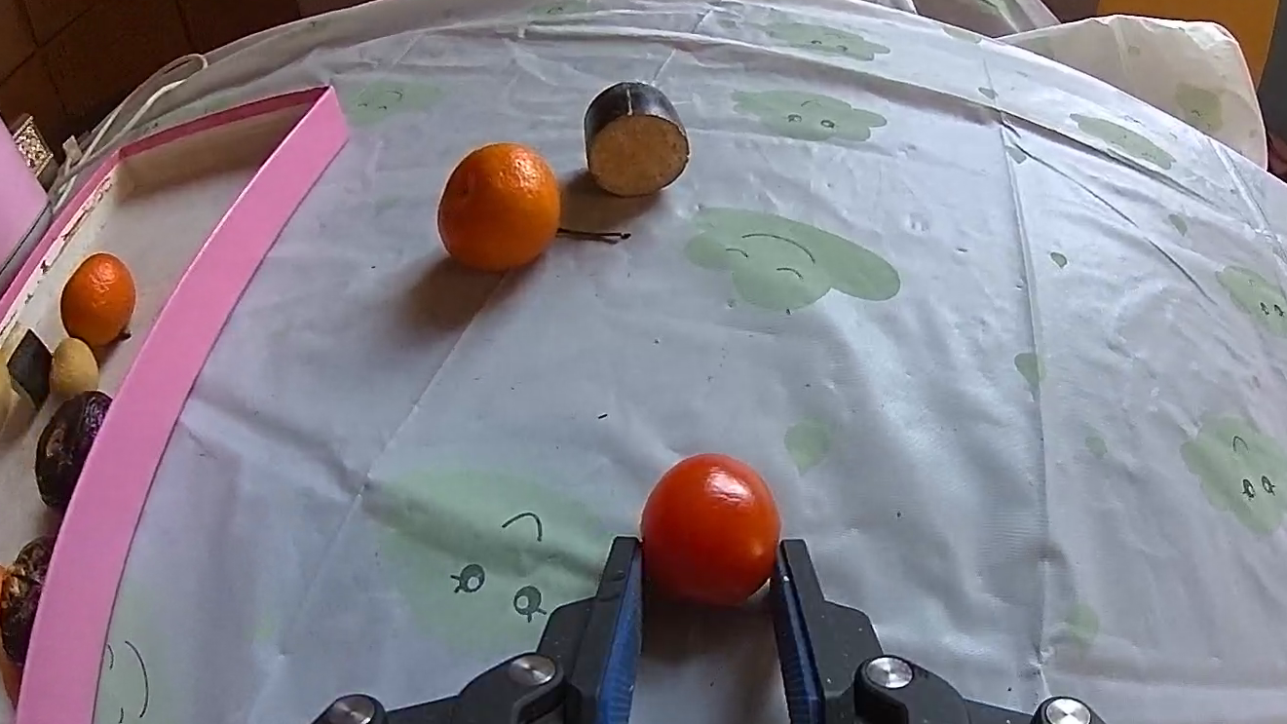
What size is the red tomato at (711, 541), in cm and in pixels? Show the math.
True span ~ 3.1 cm
Edge pixels: (711, 454), (711, 606)
Span in the image = 606 - 454 = 152 px
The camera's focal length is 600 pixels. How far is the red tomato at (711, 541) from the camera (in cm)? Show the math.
Distance = focal length * true span / span in the image = 600 * 3.1 / 152 = 12.2 cm
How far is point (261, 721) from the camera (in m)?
0.096
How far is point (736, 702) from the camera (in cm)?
11.0
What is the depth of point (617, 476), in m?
0.140
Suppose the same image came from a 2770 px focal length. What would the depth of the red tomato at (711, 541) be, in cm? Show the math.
Distance = focal length * true span / span in the image = 2770 * 3.1 / 152 = 56.5 cm
